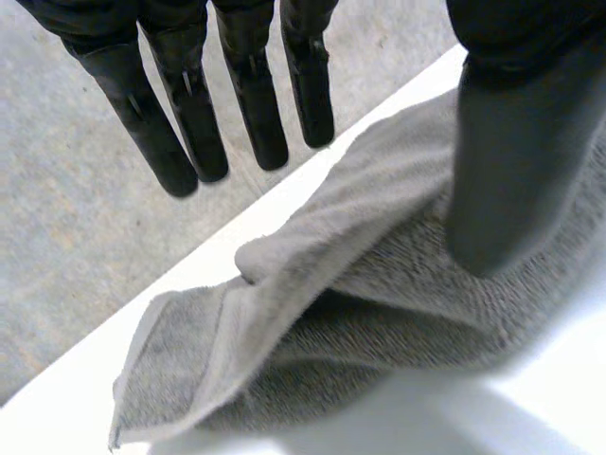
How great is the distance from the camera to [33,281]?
591 mm

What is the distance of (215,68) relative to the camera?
2.184ft

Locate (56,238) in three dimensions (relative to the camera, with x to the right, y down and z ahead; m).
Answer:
(-0.401, 0.013, 0.597)

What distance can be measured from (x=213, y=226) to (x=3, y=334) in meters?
0.370

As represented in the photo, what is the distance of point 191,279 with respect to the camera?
1.952ft

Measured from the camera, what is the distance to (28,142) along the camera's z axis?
1.861 ft

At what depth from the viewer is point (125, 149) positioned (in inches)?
24.50

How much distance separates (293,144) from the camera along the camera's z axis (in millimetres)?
746

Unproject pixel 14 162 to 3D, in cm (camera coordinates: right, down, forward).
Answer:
(-44.2, -10.4, 56.3)

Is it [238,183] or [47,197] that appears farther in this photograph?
[238,183]

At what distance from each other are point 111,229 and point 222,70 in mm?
342

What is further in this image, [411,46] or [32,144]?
[411,46]

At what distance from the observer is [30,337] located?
599mm

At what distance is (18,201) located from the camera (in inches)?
22.47

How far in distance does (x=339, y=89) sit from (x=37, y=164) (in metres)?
0.561

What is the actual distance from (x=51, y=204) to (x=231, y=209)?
0.291 metres
